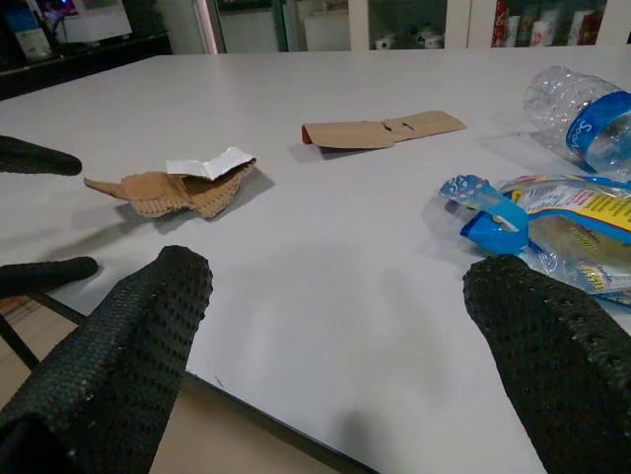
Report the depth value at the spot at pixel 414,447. 143 mm from the camera.
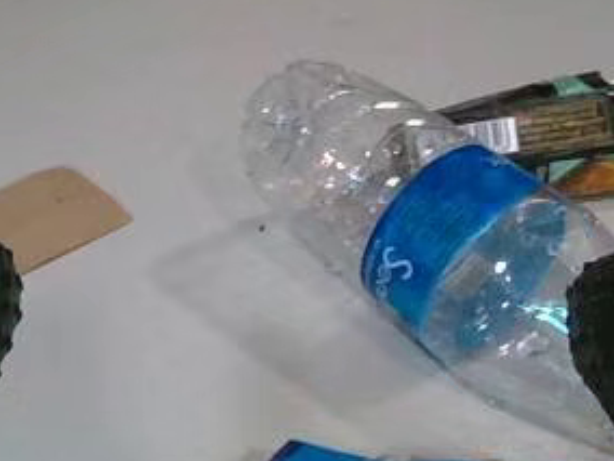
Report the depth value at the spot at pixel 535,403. 212 mm from the camera.
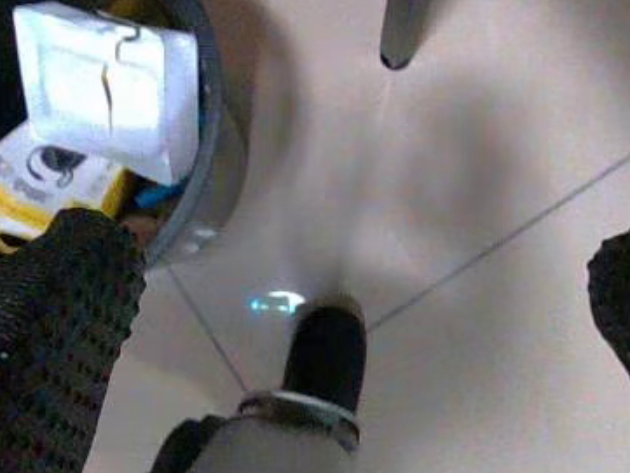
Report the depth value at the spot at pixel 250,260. 619 mm from the camera.
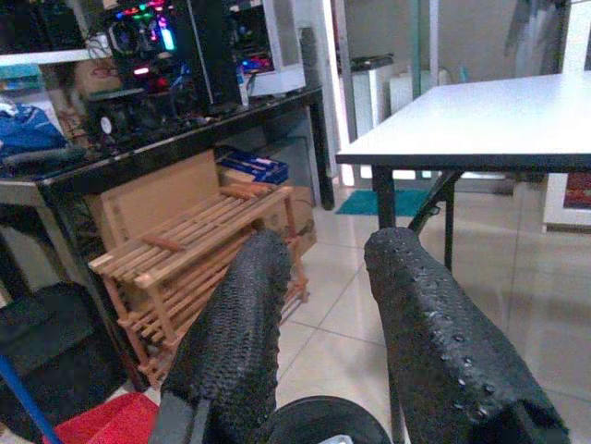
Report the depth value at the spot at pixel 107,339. 1014 mm from the camera.
